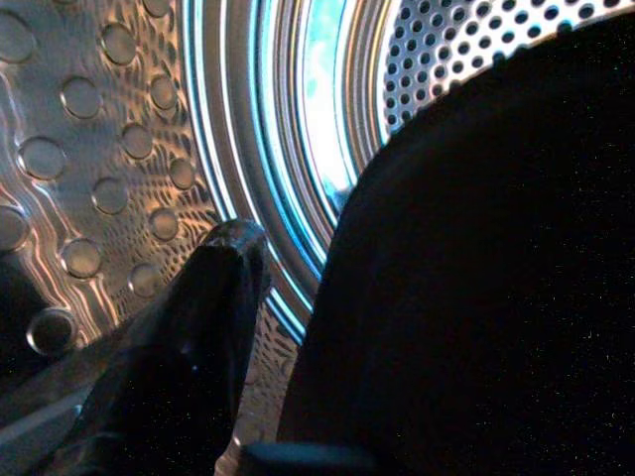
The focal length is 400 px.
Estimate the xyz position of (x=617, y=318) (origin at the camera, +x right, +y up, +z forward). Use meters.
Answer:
(0.045, -0.013, 0.061)

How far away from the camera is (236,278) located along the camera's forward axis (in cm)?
7.5

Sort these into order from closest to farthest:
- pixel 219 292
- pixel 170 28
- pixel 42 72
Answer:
pixel 219 292
pixel 42 72
pixel 170 28

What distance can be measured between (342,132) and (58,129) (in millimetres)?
233

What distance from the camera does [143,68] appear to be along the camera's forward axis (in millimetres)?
303

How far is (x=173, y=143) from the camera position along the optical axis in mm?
332

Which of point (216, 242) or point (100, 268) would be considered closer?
point (216, 242)

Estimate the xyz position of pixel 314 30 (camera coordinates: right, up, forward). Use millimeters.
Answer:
(-4, 177, 351)

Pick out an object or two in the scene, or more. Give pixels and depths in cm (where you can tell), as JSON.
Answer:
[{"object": "dimpled steel drum", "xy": [98, 150], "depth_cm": 26.7}, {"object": "dark garment", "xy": [495, 277]}]

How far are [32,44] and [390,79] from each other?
0.899 ft

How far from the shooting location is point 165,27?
0.31 m

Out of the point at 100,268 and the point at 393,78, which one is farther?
the point at 393,78

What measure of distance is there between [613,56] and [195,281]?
0.10m

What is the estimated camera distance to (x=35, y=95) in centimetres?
22.7

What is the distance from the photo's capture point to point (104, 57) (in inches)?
10.55

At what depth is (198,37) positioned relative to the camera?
318 mm

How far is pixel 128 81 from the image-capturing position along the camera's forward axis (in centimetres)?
29.1

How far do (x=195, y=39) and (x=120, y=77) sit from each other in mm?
71
